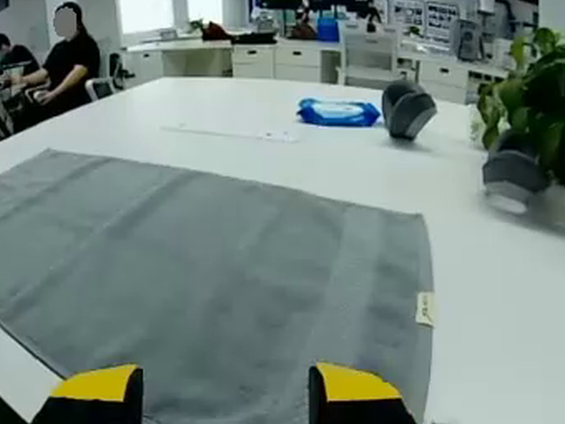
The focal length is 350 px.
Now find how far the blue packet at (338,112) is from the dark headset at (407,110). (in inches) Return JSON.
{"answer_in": 6.9}

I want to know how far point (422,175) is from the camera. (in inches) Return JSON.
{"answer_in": 20.8}

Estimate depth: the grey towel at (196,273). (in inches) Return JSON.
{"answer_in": 12.4}

